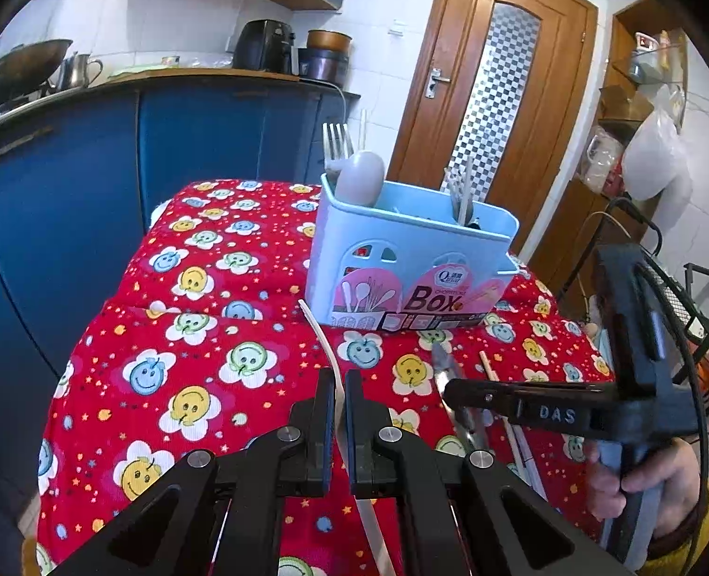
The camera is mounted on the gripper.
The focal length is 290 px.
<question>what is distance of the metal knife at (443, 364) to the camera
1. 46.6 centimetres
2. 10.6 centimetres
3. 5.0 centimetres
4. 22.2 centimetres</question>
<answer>4.</answer>
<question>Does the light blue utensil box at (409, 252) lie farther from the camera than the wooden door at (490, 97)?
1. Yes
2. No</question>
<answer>2.</answer>
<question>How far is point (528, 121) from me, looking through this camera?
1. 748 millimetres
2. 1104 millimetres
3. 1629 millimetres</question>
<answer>2.</answer>
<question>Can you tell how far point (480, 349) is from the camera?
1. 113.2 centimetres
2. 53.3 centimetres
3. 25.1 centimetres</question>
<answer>3.</answer>
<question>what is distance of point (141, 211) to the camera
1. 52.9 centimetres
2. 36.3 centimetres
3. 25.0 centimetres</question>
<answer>1.</answer>
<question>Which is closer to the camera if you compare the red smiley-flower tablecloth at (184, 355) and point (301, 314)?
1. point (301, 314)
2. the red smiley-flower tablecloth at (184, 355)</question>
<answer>2.</answer>
